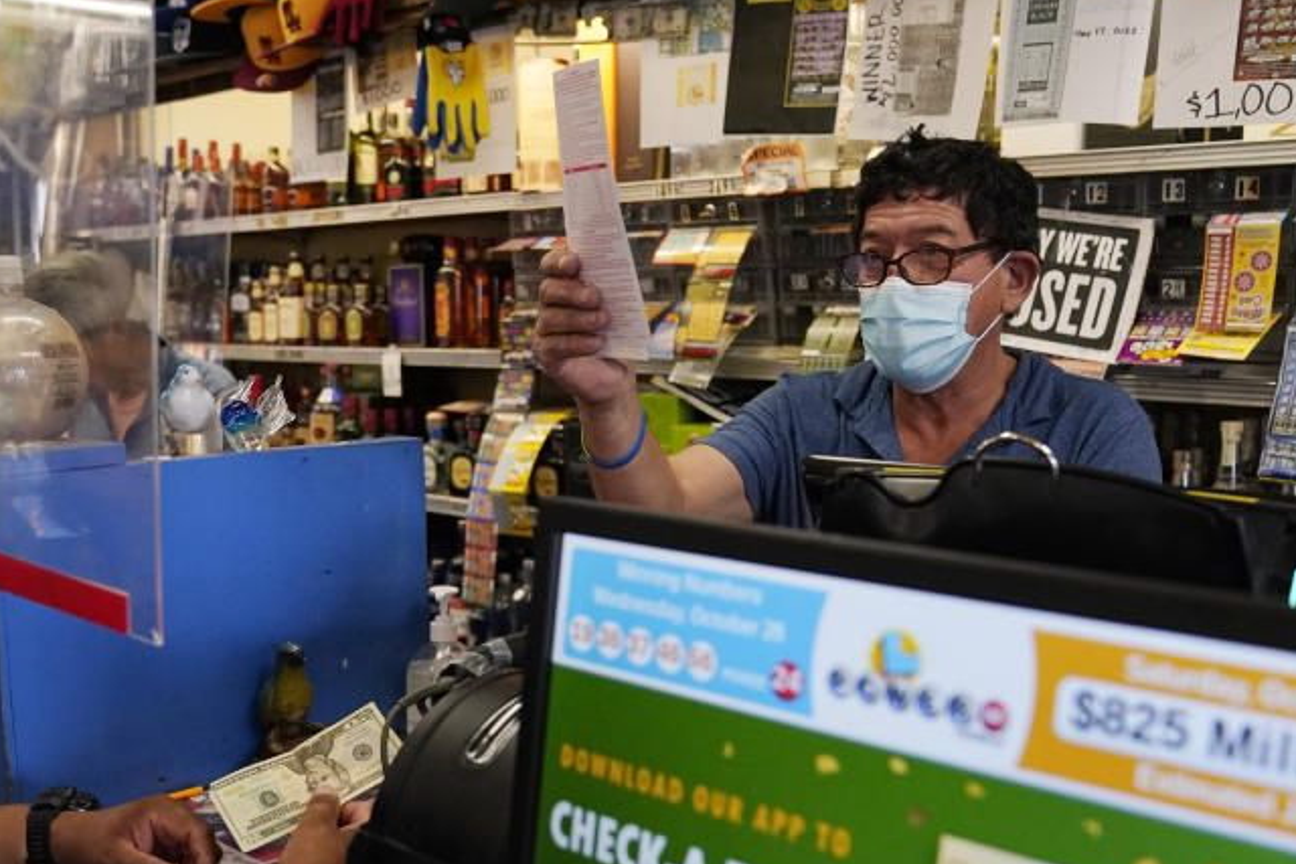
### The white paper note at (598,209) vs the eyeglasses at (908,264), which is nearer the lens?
the white paper note

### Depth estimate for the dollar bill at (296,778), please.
1.25m

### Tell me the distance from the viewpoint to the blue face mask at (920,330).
1.52m

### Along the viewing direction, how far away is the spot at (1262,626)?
0.64m

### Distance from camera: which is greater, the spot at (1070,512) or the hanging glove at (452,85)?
the hanging glove at (452,85)

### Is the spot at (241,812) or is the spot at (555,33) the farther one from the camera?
the spot at (555,33)

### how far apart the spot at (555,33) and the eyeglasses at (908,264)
0.89m

